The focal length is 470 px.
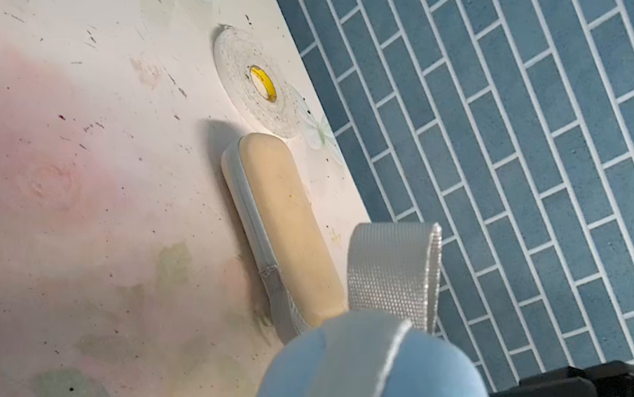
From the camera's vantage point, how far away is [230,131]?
1.614ft

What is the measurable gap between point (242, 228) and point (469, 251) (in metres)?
0.383

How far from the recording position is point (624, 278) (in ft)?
1.909

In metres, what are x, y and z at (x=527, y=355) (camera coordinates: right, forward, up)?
(0.316, 0.648, -0.220)

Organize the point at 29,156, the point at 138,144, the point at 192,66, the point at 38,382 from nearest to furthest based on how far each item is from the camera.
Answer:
the point at 38,382
the point at 29,156
the point at 138,144
the point at 192,66

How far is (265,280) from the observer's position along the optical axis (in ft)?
1.355

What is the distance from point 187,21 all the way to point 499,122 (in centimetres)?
40.4

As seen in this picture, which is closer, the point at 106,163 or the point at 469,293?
the point at 106,163

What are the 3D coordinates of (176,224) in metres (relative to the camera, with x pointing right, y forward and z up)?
(-0.107, 0.380, -0.022)

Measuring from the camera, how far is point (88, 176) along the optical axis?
33.9cm

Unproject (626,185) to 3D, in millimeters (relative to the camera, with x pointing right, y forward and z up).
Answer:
(399, 578, 14)

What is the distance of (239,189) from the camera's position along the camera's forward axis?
0.425 metres

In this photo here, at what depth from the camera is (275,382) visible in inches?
3.28

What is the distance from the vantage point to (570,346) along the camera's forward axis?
2.027ft

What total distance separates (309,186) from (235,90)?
0.419ft

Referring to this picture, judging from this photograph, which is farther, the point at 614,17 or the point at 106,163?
the point at 614,17

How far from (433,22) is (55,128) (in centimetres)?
51.3

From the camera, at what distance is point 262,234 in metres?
0.412

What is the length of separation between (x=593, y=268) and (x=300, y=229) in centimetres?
43.2

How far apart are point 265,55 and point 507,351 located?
1.667 ft

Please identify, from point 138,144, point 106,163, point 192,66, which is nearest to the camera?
point 106,163

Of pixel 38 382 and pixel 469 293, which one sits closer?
pixel 38 382

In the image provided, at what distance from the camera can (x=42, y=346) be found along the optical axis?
263mm
